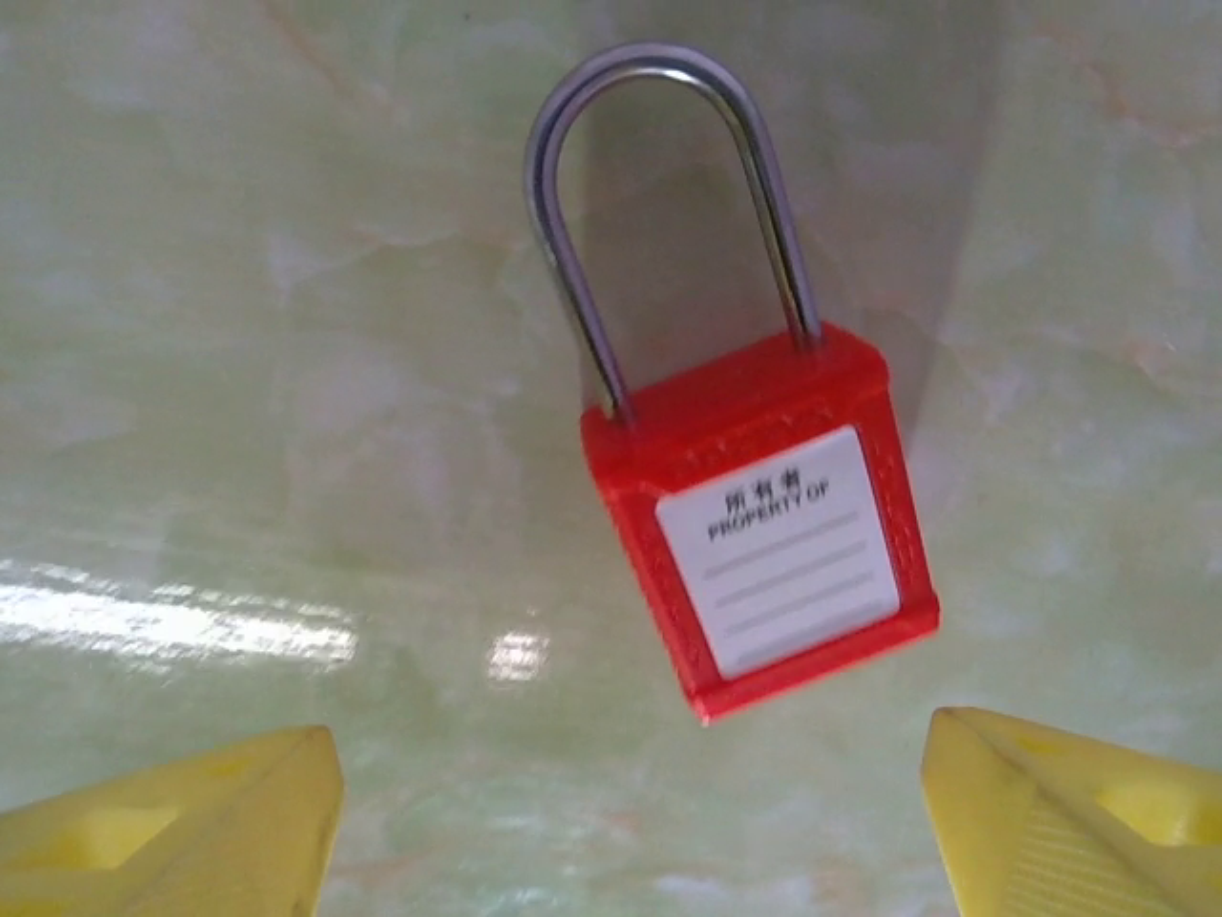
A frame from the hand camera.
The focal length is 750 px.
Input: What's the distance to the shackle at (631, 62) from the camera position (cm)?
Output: about 8.6 centimetres
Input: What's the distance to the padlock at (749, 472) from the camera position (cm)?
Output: about 9.3 centimetres
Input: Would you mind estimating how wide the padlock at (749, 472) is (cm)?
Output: about 3.5 centimetres
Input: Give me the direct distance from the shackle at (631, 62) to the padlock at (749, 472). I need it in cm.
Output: about 5.1 centimetres
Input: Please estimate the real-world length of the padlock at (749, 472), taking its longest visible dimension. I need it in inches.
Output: about 3.4 inches
